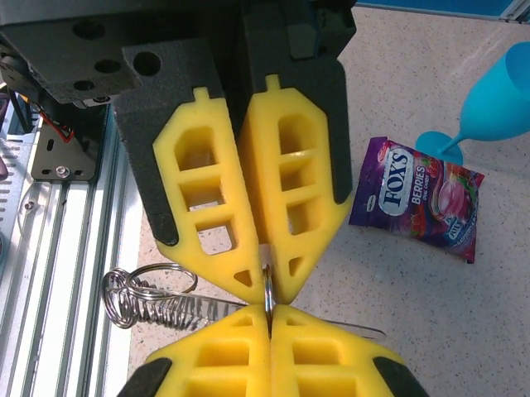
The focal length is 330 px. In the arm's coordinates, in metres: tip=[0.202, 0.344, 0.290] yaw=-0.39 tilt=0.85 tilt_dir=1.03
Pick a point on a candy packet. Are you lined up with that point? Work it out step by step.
Candy packet: pixel (412, 194)
Spot straight below the gripper: (226, 327)
Offset right in the image ≈ 0.224 m
Offset up in the image ≈ 0.154 m
Image right, in the arm's axes = (cos(yaw), sin(yaw)) = (cos(-0.39), sin(-0.39)) = (0.925, -0.380)
Image up, in the arm's axes = (-sin(yaw), cos(yaw)) = (0.380, 0.925)
Move = offset right × image right + offset up × image up = 0.224 × (0.925, -0.380) + 0.154 × (0.380, 0.925) = (0.266, 0.057) m
New position = tip + move = (0.202, 0.344) + (0.266, 0.057) = (0.468, 0.401) m
Distance to move = √(0.266² + 0.057²) = 0.272 m
Lined up (within 0.02 m)? 0.272 ≥ 0.02, so no
